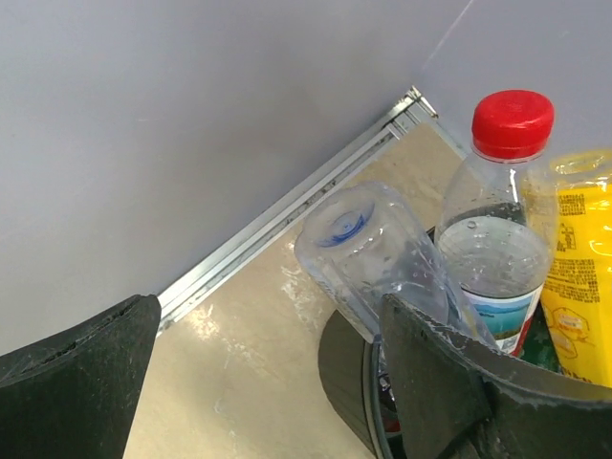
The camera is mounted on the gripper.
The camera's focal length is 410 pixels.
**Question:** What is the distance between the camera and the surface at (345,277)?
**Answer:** I'd estimate 187 mm.

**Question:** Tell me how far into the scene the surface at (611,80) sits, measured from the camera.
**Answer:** It's about 424 mm away.

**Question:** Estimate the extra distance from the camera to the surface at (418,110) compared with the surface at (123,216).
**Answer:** It's 320 mm farther away.

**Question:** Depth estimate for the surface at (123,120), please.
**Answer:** The depth is 227 mm.

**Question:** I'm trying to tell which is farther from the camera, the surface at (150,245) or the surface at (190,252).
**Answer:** The surface at (190,252), by depth.

